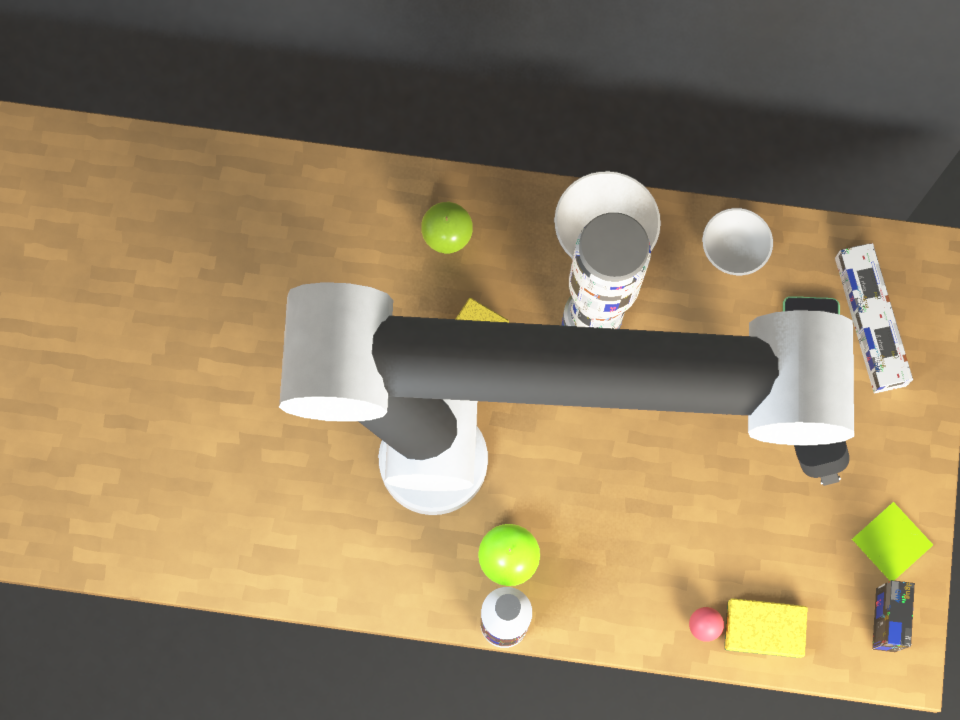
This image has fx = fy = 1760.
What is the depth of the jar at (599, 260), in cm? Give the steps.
True size ≈ 8.0 cm
Edges: (574, 253), (643, 275)
Apparent size = sqrt((643 - 574)^2 + (275 - 253)^2) = 72 px
Distance = focal length * true size / apparent size = 1760 * 8.0 / 72 = 195.6 cm
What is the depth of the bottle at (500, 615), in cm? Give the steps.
True size ≈ 5.8 cm
Edges: (481, 612), (529, 621)
Apparent size = sqrt((529 - 481)^2 + (621 - 612)^2) = 49 px
Distance = focal length * true size / apparent size = 1760 * 5.8 / 49 = 208.3 cm
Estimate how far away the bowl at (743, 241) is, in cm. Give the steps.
True size ≈ 9.1 cm
Edges: (703, 241), (772, 241)
Apparent size = 772 - 703 = 69 px
Distance = focal length * true size / apparent size = 1760 * 9.1 / 69 = 232.1 cm
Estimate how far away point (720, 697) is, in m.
3.093
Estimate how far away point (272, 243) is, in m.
2.340
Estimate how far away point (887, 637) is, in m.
2.139
